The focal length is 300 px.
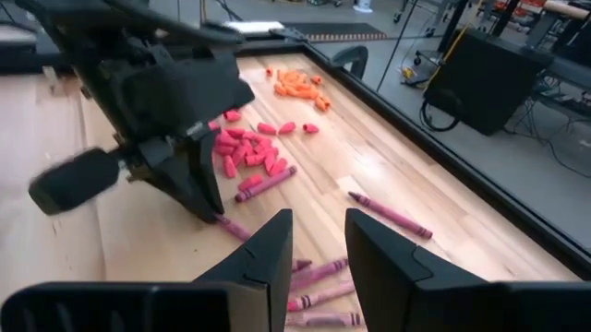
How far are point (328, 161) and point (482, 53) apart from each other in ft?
7.184

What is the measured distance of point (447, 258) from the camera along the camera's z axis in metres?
0.282

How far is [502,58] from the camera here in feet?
6.376

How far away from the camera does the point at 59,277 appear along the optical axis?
0.215 meters

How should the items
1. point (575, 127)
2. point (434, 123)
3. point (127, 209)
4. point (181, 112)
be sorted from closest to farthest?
point (181, 112) → point (127, 209) → point (434, 123) → point (575, 127)

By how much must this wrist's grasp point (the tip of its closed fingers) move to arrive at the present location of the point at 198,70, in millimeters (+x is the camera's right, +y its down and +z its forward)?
(-72, -80, 80)

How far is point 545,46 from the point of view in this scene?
2.183 meters

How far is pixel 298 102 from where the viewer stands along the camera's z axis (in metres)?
0.457

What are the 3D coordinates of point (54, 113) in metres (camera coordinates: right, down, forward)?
(-0.285, -0.064, 0.351)

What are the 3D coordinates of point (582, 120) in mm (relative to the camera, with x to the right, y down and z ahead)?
(2214, -368, 2284)

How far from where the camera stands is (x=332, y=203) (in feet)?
1.024

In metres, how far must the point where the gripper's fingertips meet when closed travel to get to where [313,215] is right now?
0.189

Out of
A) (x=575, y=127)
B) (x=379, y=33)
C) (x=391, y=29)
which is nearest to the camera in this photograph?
(x=575, y=127)

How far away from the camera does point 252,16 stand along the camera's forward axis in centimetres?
333.4

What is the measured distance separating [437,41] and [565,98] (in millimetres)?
1685

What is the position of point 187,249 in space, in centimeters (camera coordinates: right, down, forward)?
(-8.8, 6.7, 24.7)

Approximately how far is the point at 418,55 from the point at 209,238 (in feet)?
11.022

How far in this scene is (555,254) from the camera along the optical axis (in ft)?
1.000

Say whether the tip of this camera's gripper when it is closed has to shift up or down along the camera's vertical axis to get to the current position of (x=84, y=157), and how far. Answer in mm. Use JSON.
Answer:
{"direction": "up", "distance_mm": 25}

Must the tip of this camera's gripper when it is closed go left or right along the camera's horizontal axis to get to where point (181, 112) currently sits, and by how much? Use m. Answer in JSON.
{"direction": "left", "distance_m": 0.081}

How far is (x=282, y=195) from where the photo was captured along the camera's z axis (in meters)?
0.309

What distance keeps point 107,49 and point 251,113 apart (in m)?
0.223

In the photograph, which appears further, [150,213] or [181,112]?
[150,213]

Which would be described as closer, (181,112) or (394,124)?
(181,112)

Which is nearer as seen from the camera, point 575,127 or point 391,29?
point 575,127

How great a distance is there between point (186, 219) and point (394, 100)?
7.698 ft

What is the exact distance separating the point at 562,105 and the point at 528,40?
1.804ft
